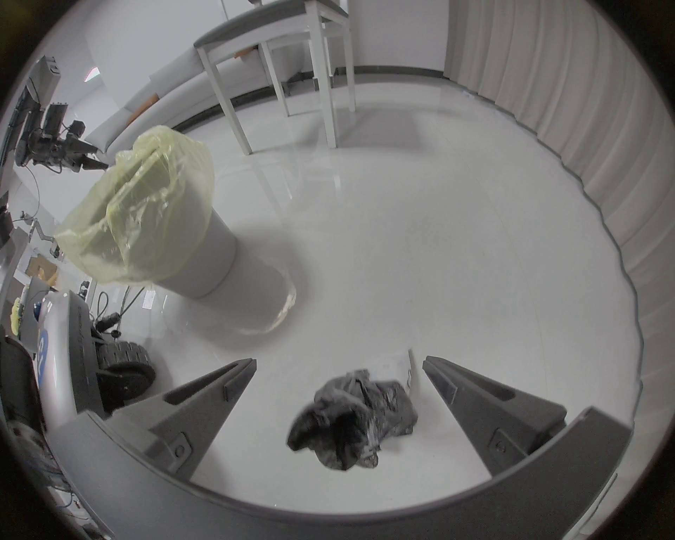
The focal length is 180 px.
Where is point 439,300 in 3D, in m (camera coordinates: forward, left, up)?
(0.266, -0.166, -0.048)

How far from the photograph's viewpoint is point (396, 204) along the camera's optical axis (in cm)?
36.4

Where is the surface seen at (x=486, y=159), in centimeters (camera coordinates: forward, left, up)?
(42.5, -48.7, 36.0)

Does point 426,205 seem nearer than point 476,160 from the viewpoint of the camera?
Yes

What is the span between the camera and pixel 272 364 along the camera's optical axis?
25.3cm

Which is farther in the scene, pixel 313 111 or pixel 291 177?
pixel 313 111

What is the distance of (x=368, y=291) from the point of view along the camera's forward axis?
0.945 ft

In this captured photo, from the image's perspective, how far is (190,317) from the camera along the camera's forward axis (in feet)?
0.998

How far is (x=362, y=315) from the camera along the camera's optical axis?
0.272m

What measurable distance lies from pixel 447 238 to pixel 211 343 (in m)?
0.482

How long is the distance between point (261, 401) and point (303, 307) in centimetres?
16.4

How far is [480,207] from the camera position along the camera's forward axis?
13.38 inches

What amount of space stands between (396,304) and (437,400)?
15.7 cm

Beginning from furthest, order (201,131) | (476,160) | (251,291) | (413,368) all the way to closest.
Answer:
1. (201,131)
2. (476,160)
3. (251,291)
4. (413,368)

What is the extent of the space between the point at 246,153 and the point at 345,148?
371 mm

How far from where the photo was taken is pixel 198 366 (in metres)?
0.259

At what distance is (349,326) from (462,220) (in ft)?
1.040

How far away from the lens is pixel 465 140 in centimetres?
48.1

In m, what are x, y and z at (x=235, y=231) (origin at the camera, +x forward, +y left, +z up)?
(0.388, 0.237, 0.092)

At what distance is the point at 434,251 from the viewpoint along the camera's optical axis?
1.004 feet

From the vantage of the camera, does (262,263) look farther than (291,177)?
No

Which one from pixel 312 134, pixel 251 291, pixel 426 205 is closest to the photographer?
pixel 251 291

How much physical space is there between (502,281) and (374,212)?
28.4 centimetres
